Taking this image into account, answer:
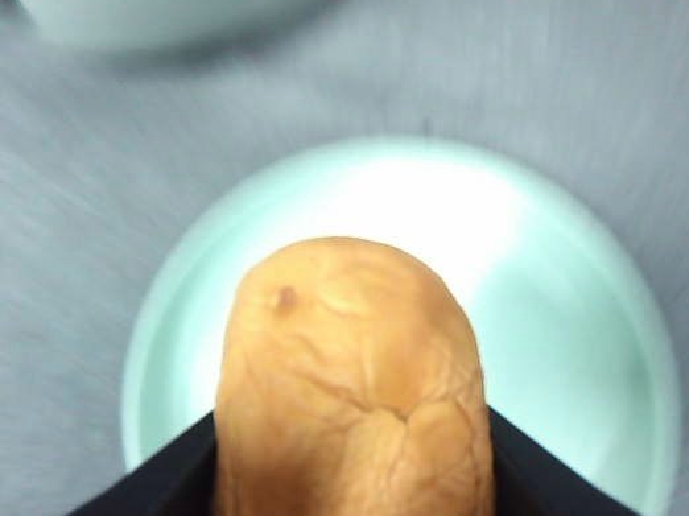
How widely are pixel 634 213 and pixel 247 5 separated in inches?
7.35

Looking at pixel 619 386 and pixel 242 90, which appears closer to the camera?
pixel 619 386

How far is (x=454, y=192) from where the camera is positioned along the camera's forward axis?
251 mm

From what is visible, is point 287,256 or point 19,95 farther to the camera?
point 19,95

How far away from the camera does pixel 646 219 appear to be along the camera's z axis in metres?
0.26

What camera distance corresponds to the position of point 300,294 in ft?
0.33

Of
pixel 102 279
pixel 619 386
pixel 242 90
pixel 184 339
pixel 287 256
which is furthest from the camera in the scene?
pixel 242 90

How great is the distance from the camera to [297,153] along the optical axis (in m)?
0.28

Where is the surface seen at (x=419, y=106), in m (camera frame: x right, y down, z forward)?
(0.035, -0.071, 0.281)

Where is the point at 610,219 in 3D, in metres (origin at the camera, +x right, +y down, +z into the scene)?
(0.114, -0.016, 0.256)

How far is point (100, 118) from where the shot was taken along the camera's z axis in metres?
0.30

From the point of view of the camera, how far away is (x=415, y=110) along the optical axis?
28.0 centimetres

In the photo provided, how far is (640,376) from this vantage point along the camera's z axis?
21.9cm

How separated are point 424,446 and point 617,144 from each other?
0.22 m

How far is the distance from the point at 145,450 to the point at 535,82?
232 millimetres

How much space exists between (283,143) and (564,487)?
0.22m

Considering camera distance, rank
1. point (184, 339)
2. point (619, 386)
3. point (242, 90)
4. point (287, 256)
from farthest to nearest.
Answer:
point (242, 90) > point (184, 339) > point (619, 386) > point (287, 256)

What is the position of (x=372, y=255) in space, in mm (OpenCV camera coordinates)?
(5, 0, 108)

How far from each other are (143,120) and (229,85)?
0.148 feet

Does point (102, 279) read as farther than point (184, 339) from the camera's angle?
Yes

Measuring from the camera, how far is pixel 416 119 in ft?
0.92

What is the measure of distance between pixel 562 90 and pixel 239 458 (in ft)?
0.79

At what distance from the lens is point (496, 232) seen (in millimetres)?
248
